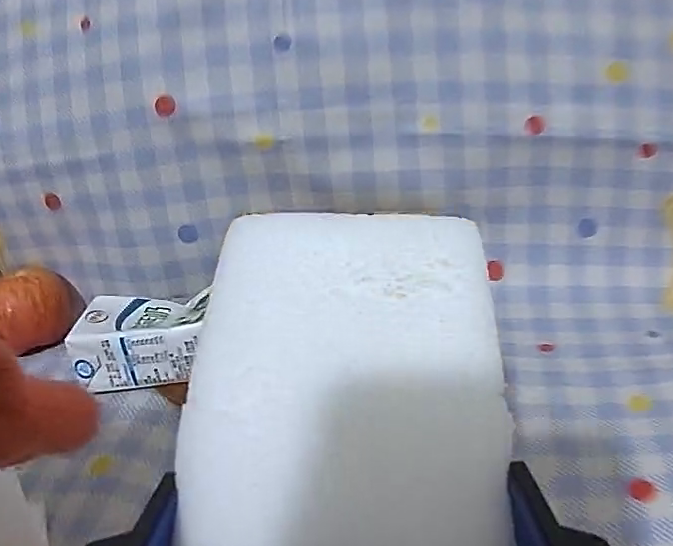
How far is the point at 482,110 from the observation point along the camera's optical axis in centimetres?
39.2

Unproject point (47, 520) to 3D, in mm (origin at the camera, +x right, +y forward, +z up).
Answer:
(-155, 282, -128)

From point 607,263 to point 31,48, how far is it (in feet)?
1.511

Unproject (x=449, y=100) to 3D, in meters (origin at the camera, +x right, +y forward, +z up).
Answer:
(0.074, 0.393, 0.116)

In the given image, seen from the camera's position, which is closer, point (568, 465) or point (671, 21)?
point (568, 465)

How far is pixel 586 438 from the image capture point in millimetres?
307

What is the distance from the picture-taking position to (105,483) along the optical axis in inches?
11.86

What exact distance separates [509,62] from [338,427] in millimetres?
334

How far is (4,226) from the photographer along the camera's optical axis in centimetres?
46.5

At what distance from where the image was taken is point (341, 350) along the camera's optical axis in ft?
0.421

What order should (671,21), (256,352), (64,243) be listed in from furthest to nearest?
(64,243)
(671,21)
(256,352)

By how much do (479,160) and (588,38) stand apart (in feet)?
0.379

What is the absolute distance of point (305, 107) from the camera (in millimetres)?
403

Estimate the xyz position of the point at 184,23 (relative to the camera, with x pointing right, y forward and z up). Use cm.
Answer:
(-10.2, 38.5, 17.1)

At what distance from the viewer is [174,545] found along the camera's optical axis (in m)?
0.101

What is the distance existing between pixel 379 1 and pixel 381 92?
62 mm

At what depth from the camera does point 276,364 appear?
5.01 inches

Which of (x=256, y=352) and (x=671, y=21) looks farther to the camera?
(x=671, y=21)

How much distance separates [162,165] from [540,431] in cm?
30.5

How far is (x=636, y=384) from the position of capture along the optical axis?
339mm

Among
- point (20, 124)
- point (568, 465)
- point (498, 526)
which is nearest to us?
point (498, 526)

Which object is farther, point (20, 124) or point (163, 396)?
point (20, 124)

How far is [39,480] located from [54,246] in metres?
0.219
